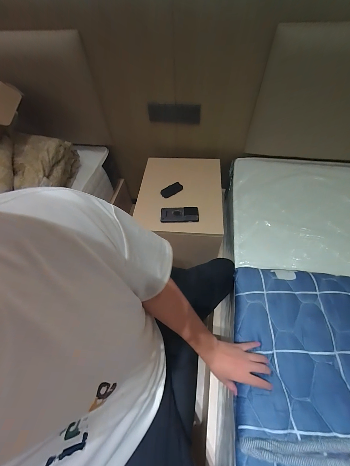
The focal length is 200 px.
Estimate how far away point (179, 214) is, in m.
0.881
